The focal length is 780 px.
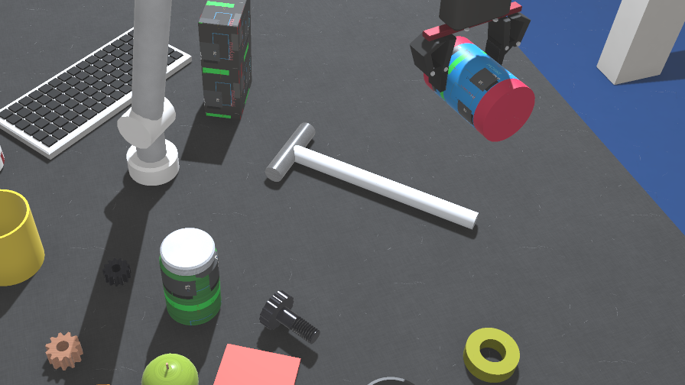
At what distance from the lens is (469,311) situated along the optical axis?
98.9 cm

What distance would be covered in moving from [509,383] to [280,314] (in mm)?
284

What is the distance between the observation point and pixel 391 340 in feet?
3.121

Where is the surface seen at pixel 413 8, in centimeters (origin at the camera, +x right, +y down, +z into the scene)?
(13.4, -34.6, 145.5)

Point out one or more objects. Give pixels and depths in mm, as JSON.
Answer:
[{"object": "gear", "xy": [64, 351], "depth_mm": 885}, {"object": "keyboard", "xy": [79, 98], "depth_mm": 1190}, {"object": "box", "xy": [225, 56], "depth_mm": 1121}]

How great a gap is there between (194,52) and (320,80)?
0.731 ft

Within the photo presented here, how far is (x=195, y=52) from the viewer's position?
131.6 centimetres

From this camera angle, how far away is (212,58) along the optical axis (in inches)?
44.31

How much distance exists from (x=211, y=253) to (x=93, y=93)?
17.99 inches

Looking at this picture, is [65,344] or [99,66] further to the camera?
[99,66]

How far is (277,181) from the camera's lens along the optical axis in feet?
3.667

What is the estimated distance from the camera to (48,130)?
1137 millimetres

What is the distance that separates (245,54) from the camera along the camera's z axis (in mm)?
1172

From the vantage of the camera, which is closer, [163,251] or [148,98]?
[163,251]

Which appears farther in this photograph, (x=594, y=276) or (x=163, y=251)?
(x=594, y=276)

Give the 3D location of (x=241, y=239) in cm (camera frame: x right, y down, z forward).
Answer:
(-13.5, 6.3, 104.4)

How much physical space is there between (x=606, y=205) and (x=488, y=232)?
7.63 inches

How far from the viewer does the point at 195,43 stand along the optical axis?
133.2 cm
